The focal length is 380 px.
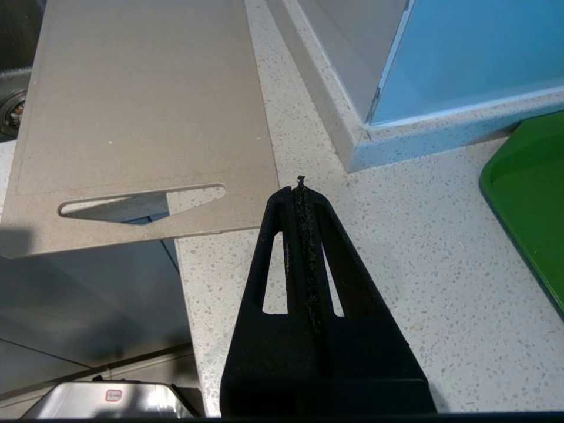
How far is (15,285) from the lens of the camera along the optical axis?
0.41 m

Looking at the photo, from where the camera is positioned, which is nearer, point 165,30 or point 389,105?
point 389,105

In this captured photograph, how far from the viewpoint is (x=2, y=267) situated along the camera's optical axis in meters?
0.37

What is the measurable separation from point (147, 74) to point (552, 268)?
0.44 m

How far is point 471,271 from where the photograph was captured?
32.5 centimetres

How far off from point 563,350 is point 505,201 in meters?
0.13

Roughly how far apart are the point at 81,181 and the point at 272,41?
0.924ft

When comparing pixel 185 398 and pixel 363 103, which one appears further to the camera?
pixel 185 398

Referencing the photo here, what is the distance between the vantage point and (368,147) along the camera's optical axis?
345mm

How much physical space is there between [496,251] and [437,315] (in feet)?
0.28

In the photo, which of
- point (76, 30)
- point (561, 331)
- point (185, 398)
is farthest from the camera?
point (185, 398)

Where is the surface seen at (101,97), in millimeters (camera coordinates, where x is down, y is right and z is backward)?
(-124, -197, -401)

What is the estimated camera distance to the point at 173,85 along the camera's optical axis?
16.40 inches

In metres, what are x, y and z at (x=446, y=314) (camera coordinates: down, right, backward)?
(0.081, 0.130, -0.305)

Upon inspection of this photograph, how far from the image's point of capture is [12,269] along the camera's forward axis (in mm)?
379

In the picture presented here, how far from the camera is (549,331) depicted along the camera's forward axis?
0.993 feet

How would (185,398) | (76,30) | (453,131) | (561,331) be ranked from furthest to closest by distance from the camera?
(185,398) > (76,30) > (453,131) > (561,331)

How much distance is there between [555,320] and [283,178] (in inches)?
9.98

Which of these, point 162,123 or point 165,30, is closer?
point 162,123

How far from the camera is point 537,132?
0.37m

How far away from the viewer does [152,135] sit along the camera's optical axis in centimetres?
38.3

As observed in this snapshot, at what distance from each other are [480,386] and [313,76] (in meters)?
0.32

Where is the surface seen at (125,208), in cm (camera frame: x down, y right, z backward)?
(-0.2, -14.8, -34.9)
